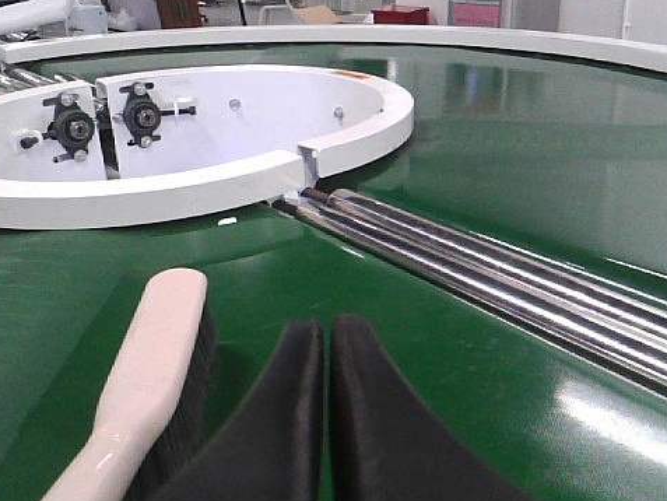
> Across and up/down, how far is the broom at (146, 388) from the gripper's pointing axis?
Left: 65 millimeters; down: 93 millimeters.
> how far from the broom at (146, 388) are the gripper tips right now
166 millimeters.
